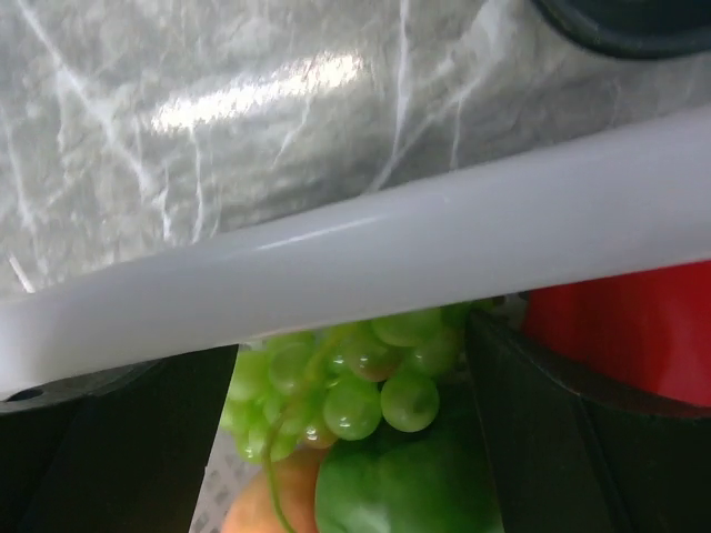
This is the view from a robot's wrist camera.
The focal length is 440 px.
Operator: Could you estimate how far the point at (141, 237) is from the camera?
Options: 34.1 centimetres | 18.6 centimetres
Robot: 18.6 centimetres
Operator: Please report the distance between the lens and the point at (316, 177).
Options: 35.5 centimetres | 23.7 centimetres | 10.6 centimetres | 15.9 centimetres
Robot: 15.9 centimetres
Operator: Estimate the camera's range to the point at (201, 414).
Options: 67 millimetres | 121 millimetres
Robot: 121 millimetres
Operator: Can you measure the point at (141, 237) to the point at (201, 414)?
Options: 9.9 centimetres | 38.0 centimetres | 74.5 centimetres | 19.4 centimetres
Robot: 9.9 centimetres
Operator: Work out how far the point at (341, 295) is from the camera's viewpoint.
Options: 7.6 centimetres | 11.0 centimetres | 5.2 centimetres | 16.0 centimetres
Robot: 7.6 centimetres
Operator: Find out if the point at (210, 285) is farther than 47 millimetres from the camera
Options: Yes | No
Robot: Yes
